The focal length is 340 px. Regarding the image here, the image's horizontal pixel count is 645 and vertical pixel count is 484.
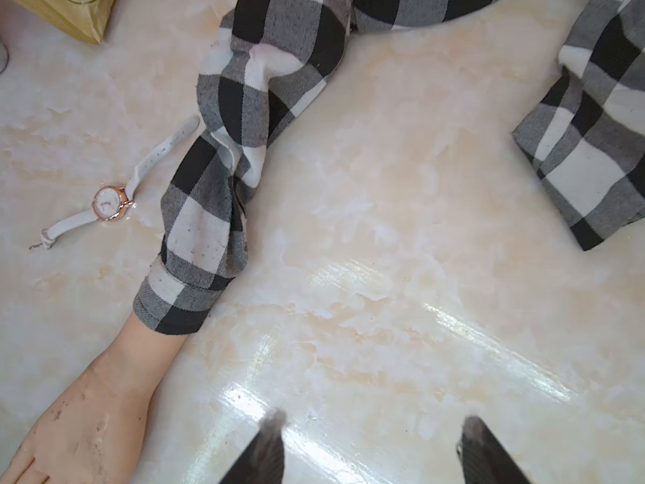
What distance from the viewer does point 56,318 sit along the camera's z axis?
33.9 centimetres

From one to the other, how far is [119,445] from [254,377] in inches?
4.15

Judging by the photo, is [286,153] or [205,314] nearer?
[205,314]

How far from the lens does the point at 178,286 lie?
0.256m

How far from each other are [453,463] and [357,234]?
184 millimetres

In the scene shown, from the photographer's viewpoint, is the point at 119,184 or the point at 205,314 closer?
the point at 205,314

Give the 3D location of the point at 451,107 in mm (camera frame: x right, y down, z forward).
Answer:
(111, -107, 283)

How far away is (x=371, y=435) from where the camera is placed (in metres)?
0.267

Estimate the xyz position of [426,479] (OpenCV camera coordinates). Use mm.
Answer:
(81, 172, 254)

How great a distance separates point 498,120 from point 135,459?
1.273 ft

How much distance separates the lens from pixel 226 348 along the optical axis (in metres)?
0.302

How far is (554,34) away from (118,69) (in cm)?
39.7

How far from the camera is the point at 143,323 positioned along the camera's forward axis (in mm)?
272

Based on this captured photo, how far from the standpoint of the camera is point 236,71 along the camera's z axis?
0.240 metres

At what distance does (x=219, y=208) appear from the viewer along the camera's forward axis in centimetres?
26.0

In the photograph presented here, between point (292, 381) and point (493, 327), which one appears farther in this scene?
point (292, 381)

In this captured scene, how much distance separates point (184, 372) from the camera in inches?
12.11

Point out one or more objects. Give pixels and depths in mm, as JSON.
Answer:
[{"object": "whole watch", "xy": [110, 203], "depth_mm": 341}]
